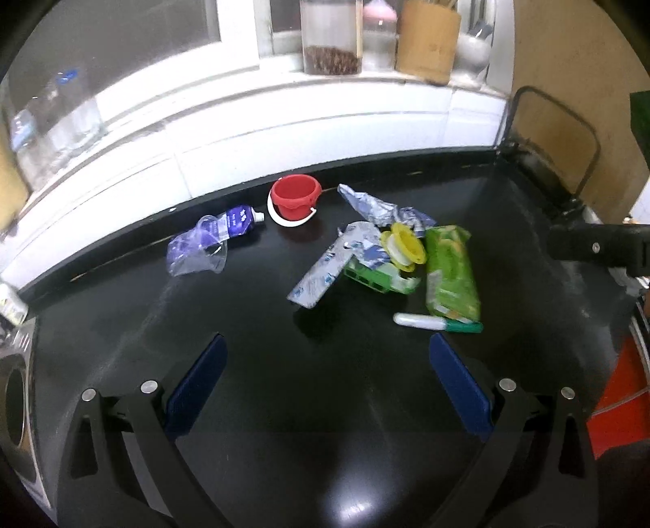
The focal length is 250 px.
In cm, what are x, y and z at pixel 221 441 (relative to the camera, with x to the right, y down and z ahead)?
(-9.7, 16.4, 17.2)

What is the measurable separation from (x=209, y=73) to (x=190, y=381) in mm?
390

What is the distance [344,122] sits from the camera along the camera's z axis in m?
0.318

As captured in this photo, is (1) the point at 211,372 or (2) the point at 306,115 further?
(2) the point at 306,115

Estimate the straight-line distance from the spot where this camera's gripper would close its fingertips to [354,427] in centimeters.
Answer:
12.5

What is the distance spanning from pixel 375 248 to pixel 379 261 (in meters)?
0.013

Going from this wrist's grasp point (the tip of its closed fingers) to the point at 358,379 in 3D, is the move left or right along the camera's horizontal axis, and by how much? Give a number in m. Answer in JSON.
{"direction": "right", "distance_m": 0.030}

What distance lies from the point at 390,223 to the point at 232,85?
0.974ft

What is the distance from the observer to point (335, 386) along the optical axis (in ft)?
0.690

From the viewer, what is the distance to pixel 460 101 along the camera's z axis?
0.335 m

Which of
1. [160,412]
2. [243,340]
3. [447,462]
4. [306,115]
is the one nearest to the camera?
[160,412]

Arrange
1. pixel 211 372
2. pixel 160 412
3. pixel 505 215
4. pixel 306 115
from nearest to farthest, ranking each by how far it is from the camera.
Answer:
1. pixel 160 412
2. pixel 211 372
3. pixel 306 115
4. pixel 505 215

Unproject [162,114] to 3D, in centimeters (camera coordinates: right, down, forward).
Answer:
(-21.3, -19.4, 23.0)

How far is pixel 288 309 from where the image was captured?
25.9cm

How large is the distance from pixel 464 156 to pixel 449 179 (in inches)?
3.16

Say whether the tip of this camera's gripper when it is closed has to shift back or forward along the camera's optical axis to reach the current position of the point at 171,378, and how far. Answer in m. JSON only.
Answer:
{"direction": "back", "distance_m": 0.060}

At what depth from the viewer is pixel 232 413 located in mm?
191

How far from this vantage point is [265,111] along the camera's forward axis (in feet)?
0.884

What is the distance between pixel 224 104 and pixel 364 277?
10.42 inches

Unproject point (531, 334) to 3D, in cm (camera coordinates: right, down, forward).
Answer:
(25.6, 8.8, 22.4)

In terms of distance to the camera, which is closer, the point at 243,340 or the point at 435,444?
the point at 435,444

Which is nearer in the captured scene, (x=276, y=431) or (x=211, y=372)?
(x=211, y=372)

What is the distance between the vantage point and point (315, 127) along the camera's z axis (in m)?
0.312

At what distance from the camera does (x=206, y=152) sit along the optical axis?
11.03 inches

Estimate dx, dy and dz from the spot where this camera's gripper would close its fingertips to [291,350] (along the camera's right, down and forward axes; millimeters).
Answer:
(-34, 50, 102)

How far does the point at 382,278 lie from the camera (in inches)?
9.69

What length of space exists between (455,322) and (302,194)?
25.3cm
